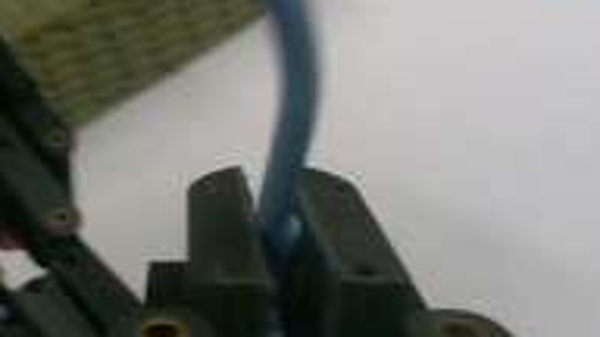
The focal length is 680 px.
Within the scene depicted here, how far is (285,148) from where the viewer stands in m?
0.087

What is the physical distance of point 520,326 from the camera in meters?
0.282

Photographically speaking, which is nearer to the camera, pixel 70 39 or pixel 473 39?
pixel 70 39

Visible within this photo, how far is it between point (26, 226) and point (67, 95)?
0.234 meters

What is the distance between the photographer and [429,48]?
418 mm

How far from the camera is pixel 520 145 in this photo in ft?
1.161

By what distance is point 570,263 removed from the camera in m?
0.302

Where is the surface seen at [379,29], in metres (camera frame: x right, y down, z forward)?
(0.048, -0.086, 0.437)

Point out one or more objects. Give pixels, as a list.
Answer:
- blue cable [292,26]

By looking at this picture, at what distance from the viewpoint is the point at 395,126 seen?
37.3cm

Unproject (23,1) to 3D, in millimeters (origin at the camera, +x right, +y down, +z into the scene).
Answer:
(-147, -89, 348)

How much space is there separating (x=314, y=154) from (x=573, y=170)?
12.2 cm

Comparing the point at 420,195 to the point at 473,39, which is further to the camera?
the point at 473,39

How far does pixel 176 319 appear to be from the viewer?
0.070m

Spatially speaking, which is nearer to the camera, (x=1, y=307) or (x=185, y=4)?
(x=1, y=307)

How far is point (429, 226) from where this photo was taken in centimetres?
32.3

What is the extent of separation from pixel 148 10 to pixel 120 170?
10.1cm

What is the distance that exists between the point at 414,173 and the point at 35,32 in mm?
214
